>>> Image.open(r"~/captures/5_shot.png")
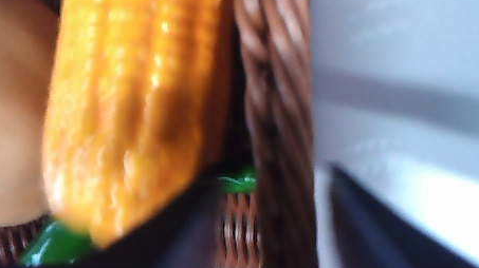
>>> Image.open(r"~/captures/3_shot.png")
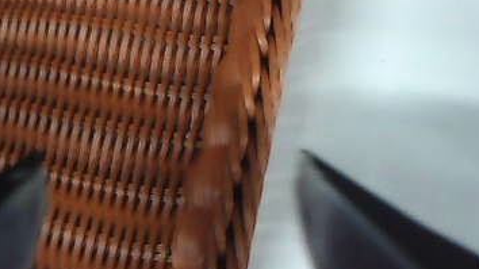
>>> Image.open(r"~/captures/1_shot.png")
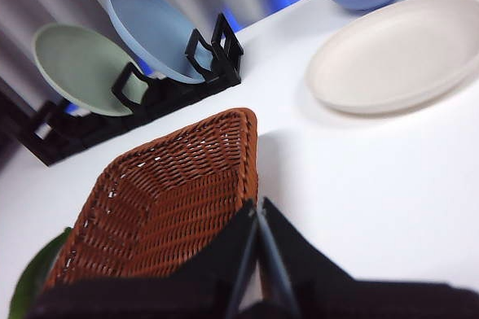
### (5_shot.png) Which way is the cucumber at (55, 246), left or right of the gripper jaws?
left

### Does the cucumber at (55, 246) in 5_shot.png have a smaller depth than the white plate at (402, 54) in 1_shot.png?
yes

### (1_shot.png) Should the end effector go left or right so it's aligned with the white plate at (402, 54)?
right

